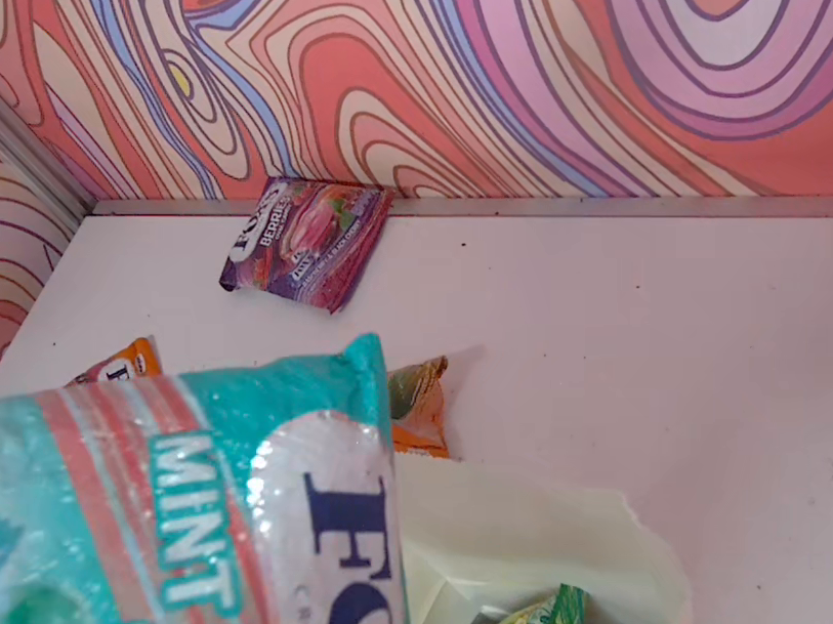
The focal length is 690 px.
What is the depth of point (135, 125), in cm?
73.5
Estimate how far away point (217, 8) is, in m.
0.58
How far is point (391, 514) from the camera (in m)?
0.12
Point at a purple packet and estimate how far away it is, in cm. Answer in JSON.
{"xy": [309, 246], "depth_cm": 63.6}
